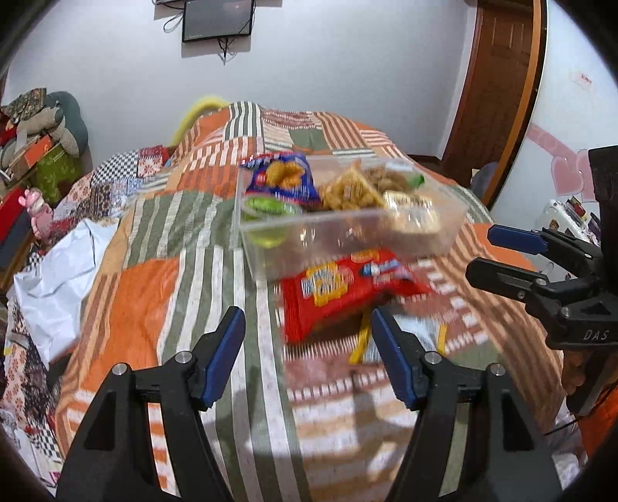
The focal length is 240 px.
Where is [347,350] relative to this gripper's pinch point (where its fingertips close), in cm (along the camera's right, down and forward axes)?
(3.1, 4.7, 4.7)

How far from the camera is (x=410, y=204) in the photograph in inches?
10.24

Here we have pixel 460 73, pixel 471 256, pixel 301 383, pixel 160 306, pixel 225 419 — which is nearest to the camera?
pixel 225 419

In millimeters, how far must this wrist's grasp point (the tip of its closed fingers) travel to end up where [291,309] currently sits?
55

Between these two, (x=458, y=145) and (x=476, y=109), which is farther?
(x=458, y=145)

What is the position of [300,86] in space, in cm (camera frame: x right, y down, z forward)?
(-5.7, -105.0, 127.0)

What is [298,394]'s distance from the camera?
0.484 feet

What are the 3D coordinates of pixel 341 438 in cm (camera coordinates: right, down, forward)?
(2.1, 12.7, 12.1)

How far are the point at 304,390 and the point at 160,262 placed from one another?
0.699 ft

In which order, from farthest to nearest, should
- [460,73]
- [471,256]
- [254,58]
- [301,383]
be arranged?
1. [460,73]
2. [254,58]
3. [471,256]
4. [301,383]

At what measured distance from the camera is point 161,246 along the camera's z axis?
250mm

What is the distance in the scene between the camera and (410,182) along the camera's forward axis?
0.890 ft

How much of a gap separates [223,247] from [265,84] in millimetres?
1390

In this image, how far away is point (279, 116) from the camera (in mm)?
652

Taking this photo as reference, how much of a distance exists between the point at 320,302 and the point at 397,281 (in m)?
0.058

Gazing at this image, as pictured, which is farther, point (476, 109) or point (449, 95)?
point (449, 95)

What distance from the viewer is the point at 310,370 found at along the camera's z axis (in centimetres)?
16.4

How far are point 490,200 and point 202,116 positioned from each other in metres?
1.500

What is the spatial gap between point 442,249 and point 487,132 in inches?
78.64

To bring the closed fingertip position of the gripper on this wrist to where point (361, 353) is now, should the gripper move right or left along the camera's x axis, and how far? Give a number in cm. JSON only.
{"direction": "right", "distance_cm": 4.2}

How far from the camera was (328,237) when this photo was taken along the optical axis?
21.2 cm

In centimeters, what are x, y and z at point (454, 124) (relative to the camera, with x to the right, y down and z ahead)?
(137.7, -118.3, 172.1)

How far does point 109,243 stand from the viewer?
27.7 cm

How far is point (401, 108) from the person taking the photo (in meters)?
1.593

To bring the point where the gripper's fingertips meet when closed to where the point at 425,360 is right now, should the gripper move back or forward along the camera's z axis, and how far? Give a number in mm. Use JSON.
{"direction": "back", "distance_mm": 63}

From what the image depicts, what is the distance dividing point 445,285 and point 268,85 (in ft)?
4.898

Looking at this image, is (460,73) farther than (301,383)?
Yes
